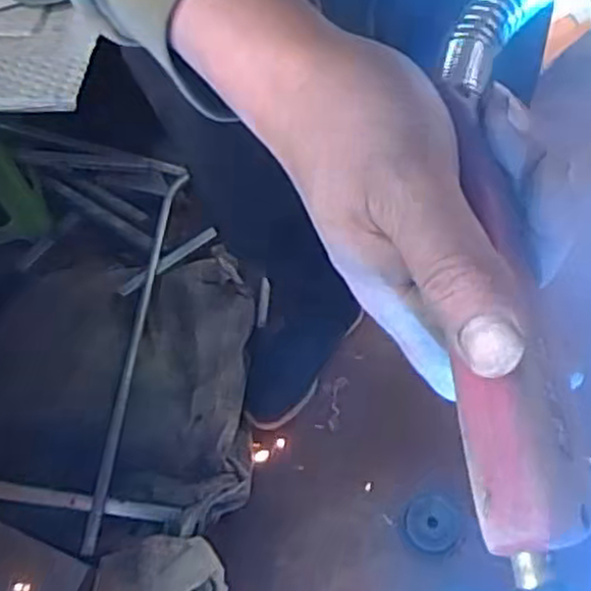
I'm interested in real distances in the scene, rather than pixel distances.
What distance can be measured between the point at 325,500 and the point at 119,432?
1.024 feet

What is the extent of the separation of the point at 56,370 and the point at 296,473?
15.33 inches

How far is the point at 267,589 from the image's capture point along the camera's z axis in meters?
1.027

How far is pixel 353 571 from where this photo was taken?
3.413 feet

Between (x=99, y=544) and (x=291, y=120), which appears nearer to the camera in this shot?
(x=291, y=120)

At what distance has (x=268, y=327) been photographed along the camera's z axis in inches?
46.64

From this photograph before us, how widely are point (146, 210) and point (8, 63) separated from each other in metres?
0.614

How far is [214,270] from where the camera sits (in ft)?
4.001

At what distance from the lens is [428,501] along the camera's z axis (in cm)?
106.4

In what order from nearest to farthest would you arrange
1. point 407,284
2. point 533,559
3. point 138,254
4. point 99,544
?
point 533,559
point 407,284
point 99,544
point 138,254

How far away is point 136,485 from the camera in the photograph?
3.483 ft

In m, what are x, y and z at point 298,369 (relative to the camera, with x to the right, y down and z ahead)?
(0.006, 0.114, 1.167)

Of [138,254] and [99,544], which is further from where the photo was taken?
[138,254]

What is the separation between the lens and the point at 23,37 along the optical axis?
2.307 feet

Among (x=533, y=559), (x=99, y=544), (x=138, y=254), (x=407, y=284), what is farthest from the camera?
(x=138, y=254)

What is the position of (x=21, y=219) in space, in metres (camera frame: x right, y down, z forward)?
(-0.472, -0.135, 1.300)

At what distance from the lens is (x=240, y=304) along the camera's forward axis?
1.192m

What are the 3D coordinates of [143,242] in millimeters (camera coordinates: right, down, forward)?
(-258, -94, 1266)

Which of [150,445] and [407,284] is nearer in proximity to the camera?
[407,284]

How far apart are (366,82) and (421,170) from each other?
3.4cm

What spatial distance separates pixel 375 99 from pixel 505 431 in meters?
0.102

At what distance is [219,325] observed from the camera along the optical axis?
1176 millimetres

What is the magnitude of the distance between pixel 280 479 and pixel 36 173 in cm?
68.7
